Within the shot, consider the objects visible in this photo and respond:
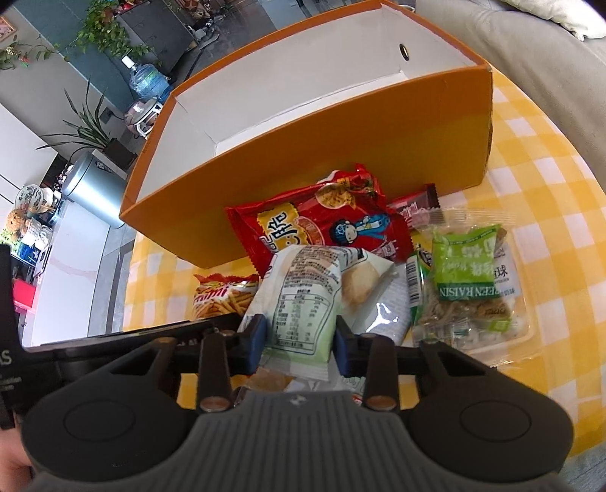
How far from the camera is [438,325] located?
152 millimetres

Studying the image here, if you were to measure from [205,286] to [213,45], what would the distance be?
325.8 cm

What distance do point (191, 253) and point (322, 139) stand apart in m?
0.168

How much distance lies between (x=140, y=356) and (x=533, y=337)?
0.224 meters

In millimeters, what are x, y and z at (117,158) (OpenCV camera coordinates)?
(-1212, -648, 1524)

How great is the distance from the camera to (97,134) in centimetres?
139.0

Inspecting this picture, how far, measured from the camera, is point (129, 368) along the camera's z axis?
7.0 centimetres

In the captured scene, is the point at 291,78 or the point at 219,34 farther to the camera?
the point at 219,34

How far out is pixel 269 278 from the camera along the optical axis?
6.85 inches

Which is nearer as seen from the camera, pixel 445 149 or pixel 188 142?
pixel 445 149

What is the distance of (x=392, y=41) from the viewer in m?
0.259

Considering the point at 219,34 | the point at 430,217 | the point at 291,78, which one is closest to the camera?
the point at 430,217

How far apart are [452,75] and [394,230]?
0.111 metres

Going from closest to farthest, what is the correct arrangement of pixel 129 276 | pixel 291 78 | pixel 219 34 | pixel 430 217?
1. pixel 430 217
2. pixel 291 78
3. pixel 129 276
4. pixel 219 34

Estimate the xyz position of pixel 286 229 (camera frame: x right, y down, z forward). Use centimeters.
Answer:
(-0.9, -1.8, 19.6)

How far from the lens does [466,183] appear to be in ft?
0.661

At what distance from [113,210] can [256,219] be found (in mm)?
1383

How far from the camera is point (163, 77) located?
73.37 inches

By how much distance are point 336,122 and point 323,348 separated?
0.398 ft

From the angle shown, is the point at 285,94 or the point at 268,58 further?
the point at 285,94

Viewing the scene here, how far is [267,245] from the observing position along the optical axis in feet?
0.672

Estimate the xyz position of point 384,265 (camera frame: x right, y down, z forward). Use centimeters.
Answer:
(5.8, 0.7, 18.7)

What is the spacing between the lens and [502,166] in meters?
0.200
